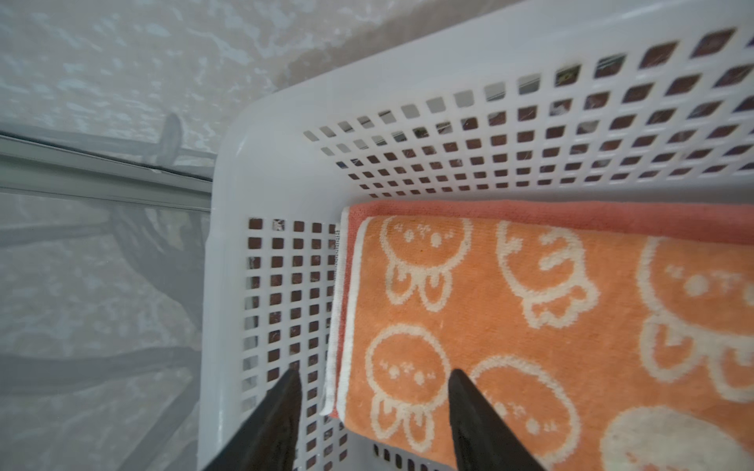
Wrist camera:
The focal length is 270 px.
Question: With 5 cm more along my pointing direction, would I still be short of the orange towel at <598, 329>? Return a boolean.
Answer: False

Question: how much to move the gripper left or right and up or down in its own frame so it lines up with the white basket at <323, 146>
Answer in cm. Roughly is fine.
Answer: Left: 3 cm, then up: 6 cm

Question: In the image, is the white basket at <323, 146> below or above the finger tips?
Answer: Above

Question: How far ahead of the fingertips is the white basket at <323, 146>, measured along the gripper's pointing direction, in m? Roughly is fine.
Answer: About 0.09 m

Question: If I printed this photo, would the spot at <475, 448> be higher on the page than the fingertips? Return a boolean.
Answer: False

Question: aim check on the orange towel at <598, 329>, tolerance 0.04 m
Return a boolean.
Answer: False

